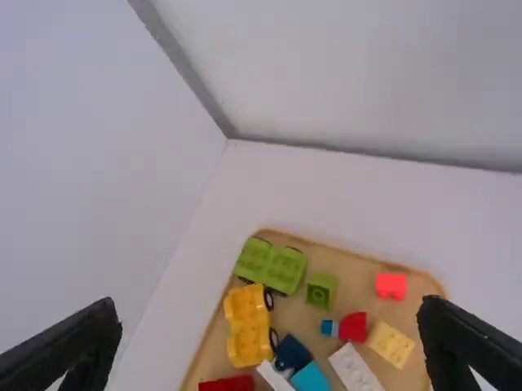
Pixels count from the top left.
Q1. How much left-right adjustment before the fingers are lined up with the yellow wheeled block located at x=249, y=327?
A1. left by 0.024 m

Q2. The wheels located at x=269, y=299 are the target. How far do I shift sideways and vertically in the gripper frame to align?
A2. right by 0.001 m / down by 0.229 m

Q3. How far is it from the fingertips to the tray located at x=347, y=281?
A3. 0.333 m

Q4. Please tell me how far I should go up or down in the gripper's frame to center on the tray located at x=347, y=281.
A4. down by 0.200 m

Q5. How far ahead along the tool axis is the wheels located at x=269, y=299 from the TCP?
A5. 0.246 m

